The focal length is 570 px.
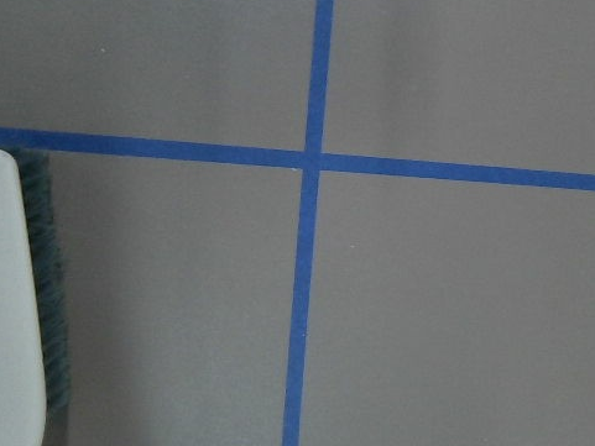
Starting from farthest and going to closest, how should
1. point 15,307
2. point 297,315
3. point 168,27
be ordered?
point 297,315 > point 168,27 > point 15,307

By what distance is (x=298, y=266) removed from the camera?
0.333 metres

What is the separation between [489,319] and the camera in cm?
35.0

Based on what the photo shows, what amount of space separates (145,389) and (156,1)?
0.702 feet

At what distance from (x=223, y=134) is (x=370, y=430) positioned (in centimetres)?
19.9

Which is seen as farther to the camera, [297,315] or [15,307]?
[297,315]

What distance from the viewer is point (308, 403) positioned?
341mm

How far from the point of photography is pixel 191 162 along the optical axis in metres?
0.322

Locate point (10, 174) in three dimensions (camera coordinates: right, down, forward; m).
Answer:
(-0.129, -0.022, 0.267)

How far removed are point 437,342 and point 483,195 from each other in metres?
0.095

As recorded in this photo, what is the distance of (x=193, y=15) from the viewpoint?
31.5 centimetres

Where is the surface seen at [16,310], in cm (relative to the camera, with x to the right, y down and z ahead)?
(-13.1, 4.1, 27.5)

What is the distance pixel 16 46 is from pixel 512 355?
0.335 metres

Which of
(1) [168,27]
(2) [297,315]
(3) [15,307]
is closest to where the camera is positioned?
(3) [15,307]

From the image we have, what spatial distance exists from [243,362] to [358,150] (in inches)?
5.55

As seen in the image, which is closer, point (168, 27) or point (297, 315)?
point (168, 27)

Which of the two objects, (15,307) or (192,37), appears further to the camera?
(192,37)

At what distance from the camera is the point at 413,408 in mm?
349

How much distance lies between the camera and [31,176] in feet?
1.006

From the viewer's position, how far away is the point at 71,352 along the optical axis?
1.061 feet

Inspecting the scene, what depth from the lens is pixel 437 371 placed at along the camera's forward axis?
0.349 m

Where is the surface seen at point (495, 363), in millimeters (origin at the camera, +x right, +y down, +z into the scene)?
(125, 89, 353)

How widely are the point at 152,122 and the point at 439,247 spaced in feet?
0.591
